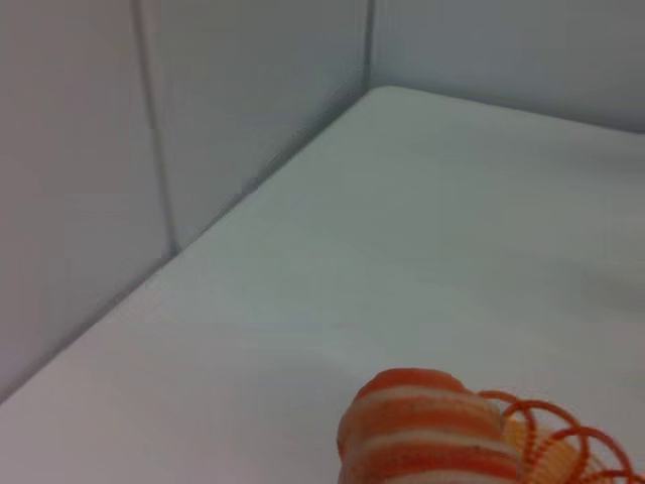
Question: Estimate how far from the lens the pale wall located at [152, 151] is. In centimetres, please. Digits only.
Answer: 47.3

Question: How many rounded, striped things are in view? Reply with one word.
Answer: One

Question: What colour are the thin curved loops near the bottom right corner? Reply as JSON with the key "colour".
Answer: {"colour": "orange"}

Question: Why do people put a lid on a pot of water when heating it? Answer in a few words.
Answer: so it boils faster

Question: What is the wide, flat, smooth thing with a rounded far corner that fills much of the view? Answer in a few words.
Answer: a white tabletop or similar surface

